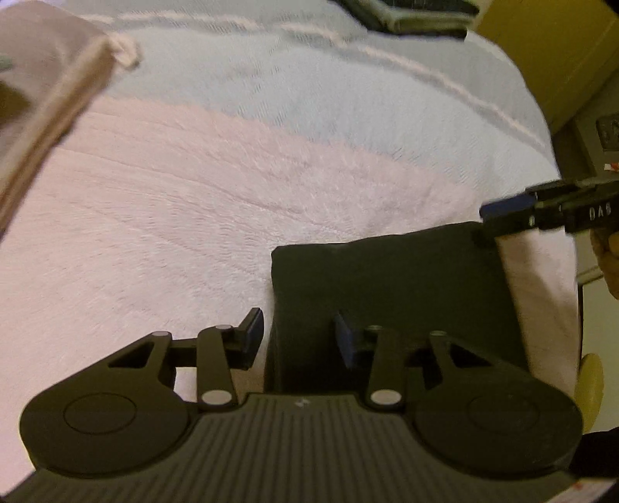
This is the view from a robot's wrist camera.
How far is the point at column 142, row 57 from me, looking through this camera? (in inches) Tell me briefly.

Looks like 13.5 inches.

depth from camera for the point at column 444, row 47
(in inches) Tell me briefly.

Maybe 19.3 inches.

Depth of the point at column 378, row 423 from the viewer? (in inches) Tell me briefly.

Its depth is about 2.1 inches.

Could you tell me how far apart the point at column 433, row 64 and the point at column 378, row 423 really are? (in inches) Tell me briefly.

Roughly 24.0 inches in a straight line.

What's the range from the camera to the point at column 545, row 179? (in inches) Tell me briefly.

15.3 inches, roughly.

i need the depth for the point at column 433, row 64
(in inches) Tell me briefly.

Estimated at 17.5 inches.

